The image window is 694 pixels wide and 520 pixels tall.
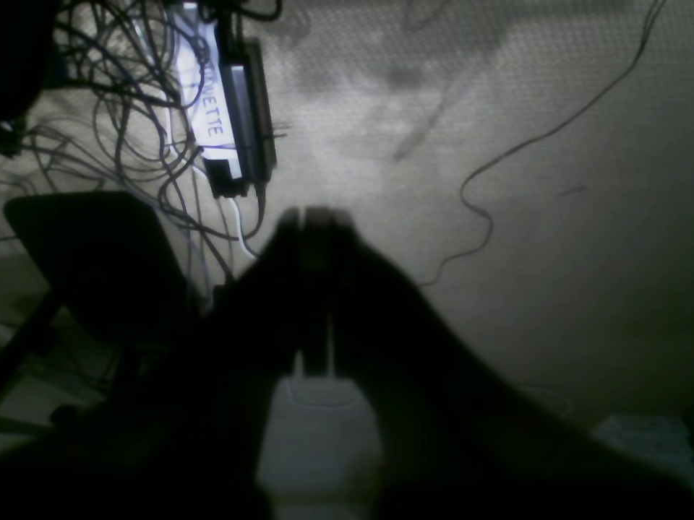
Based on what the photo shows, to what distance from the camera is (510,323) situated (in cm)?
104.1

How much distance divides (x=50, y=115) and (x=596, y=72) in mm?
898

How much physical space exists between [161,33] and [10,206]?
509mm

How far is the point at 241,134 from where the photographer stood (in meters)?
0.62

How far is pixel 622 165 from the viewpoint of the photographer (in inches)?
30.16

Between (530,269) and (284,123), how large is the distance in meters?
0.63

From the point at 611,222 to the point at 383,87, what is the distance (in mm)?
564

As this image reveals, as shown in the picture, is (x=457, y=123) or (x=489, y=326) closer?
(x=457, y=123)

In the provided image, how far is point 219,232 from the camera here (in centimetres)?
81.3

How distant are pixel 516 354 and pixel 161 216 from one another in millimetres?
979

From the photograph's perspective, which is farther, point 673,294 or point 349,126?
point 673,294

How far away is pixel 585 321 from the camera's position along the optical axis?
1051 mm

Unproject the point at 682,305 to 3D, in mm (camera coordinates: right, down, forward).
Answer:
(828, 112, 1028)

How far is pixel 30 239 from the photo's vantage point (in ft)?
2.61

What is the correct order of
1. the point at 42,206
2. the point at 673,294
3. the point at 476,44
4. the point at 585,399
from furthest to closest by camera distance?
1. the point at 585,399
2. the point at 673,294
3. the point at 42,206
4. the point at 476,44

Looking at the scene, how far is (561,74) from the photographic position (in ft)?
2.14

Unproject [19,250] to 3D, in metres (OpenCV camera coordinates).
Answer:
(-0.714, -0.021, 0.812)

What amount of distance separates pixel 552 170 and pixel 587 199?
0.366ft

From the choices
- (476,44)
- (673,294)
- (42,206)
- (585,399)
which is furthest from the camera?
(585,399)

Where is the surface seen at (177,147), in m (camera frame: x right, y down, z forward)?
(-0.302, -0.199, 0.684)

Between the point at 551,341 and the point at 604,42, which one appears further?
the point at 551,341

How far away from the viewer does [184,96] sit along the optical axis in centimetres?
58.4

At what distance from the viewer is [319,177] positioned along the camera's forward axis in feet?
2.44
